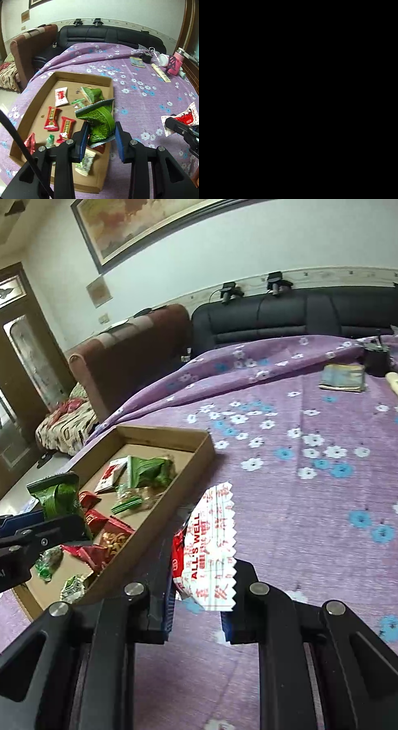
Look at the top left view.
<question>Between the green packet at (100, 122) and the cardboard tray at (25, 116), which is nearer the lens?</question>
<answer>the green packet</answer>
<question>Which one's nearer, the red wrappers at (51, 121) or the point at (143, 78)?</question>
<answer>the red wrappers at (51, 121)</answer>
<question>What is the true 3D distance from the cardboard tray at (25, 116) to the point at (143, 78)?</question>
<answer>~17.1 inches</answer>
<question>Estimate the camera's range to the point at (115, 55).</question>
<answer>~17.7 inches</answer>
